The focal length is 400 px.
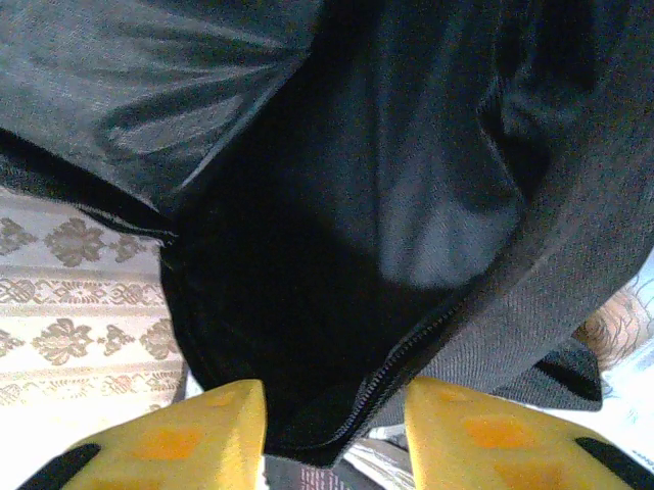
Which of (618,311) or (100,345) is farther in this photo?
(100,345)

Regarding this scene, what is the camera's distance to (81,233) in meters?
0.55

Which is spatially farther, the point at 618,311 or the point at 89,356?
the point at 89,356

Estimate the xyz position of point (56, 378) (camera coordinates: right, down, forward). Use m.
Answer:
(-0.382, 0.187, 0.551)

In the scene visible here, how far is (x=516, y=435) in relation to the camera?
6.8 cm

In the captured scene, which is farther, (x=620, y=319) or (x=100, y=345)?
(x=100, y=345)

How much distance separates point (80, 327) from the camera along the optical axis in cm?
56.2

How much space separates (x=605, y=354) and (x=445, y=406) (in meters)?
0.13

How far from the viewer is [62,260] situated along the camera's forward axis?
0.54 meters

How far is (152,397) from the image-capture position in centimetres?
63.2

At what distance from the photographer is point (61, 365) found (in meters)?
0.55

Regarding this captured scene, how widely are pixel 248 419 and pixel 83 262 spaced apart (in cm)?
58.1

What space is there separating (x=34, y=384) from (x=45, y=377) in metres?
0.01

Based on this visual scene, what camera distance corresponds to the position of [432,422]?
7.3 cm

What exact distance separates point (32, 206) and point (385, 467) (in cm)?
53.8

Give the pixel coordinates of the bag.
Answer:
(308, 256)

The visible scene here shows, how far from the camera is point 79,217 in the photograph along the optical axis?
546 millimetres

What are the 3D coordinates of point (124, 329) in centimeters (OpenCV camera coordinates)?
(-30.9, 12.7, 59.5)
